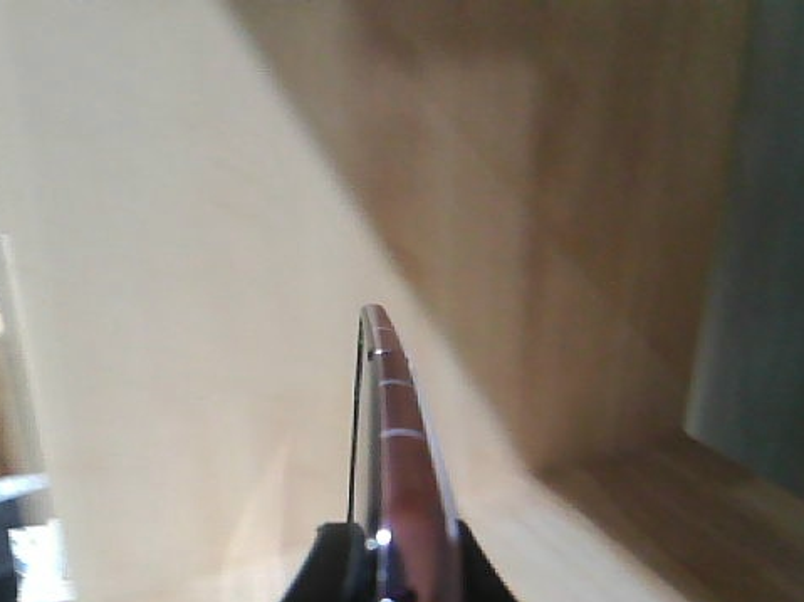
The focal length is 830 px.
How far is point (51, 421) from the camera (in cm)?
27.1
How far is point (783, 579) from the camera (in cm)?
31.0
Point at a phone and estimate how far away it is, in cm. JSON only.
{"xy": [403, 582], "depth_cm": 9.0}
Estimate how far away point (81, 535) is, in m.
0.290
